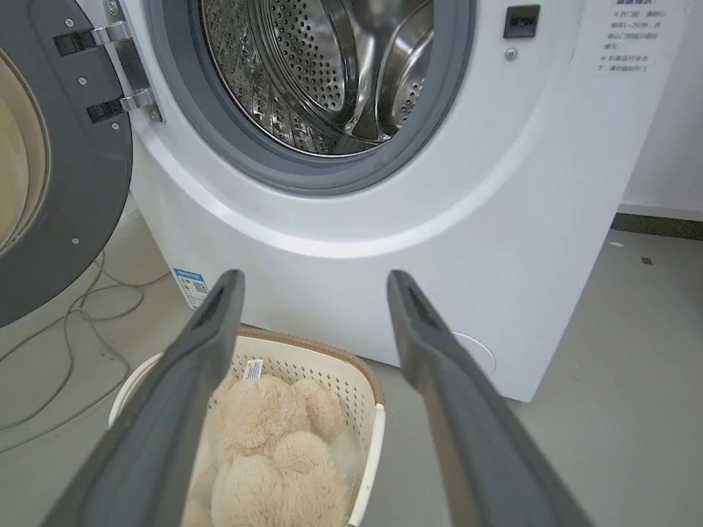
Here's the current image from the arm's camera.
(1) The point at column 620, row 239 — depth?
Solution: Measured from the camera, the point at column 620, row 239 is 32.2 in away.
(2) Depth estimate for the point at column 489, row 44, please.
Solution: The depth of the point at column 489, row 44 is 11.3 in.
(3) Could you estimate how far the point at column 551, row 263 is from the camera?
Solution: Measured from the camera, the point at column 551, row 263 is 14.6 in away.
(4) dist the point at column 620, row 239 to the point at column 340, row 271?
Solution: The straight-line distance between the point at column 620, row 239 and the point at column 340, row 271 is 26.7 in.
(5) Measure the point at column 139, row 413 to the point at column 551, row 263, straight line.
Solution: Going straight from the point at column 139, row 413 to the point at column 551, row 263 covers 15.2 in.
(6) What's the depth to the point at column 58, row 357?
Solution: The camera sees the point at column 58, row 357 at a depth of 26.0 in.
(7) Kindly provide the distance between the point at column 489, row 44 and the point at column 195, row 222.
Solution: A straight line from the point at column 489, row 44 to the point at column 195, row 222 would be 16.6 in long.
